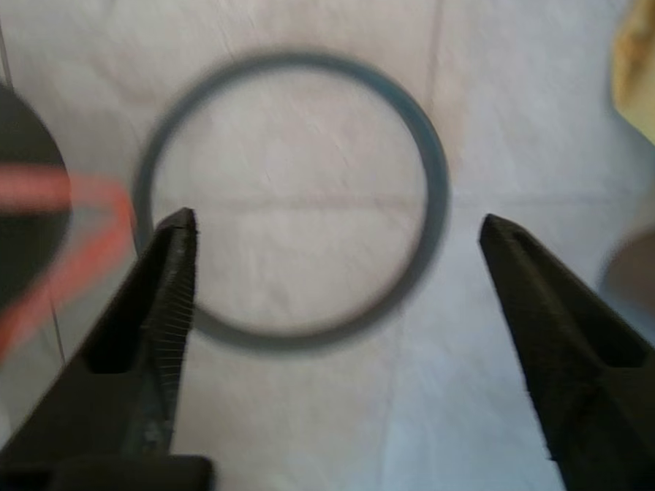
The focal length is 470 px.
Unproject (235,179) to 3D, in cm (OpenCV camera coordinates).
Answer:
(-7.3, -5.2, 36.8)

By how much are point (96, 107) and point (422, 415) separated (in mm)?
428

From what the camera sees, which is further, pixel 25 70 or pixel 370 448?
pixel 370 448

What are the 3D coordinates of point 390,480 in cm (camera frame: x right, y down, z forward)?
(7.0, 26.7, 53.7)

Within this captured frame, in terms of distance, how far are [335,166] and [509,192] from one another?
6.37 inches

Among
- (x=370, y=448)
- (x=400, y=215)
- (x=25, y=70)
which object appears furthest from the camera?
(x=370, y=448)

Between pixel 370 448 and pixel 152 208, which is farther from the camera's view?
pixel 370 448

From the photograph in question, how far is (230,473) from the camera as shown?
487 mm

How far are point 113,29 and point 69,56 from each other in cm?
3.6

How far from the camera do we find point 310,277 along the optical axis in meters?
0.42

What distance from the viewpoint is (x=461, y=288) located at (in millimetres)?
458

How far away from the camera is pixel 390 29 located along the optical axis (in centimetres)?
34.8

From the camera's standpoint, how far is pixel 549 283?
0.10 metres

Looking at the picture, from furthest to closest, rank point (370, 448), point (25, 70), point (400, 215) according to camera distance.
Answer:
point (370, 448) > point (400, 215) > point (25, 70)

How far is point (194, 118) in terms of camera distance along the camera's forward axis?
34.3 centimetres

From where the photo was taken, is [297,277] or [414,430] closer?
[297,277]

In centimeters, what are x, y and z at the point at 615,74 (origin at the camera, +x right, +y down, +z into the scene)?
(23.3, -13.9, 39.2)

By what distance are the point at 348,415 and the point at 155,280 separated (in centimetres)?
43.1

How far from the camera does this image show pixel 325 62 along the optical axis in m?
0.34

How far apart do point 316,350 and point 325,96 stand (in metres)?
0.23

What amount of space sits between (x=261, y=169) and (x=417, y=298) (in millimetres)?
194

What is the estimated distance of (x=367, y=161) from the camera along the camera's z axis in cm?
38.6

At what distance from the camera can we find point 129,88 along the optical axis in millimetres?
324
